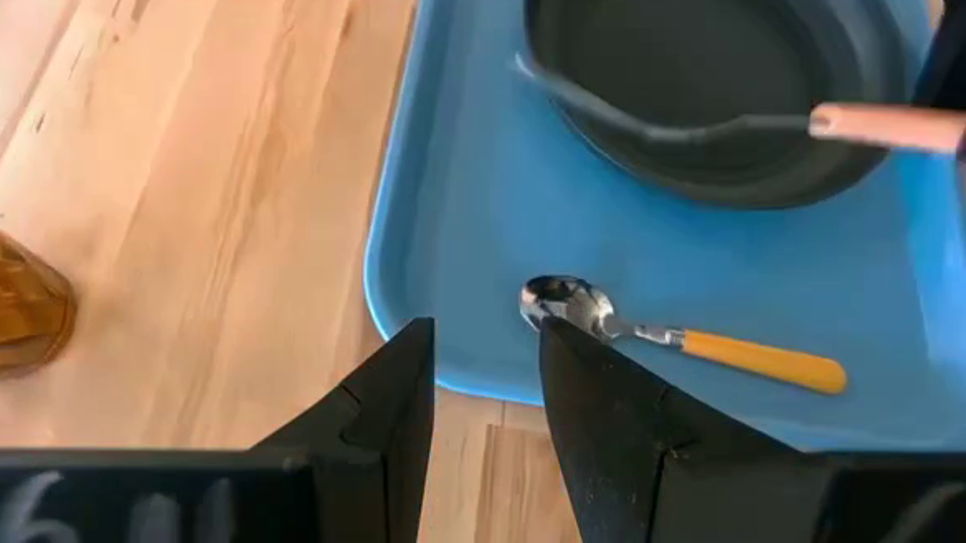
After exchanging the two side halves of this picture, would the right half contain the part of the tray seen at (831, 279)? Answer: no
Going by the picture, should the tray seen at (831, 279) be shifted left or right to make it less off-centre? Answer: left
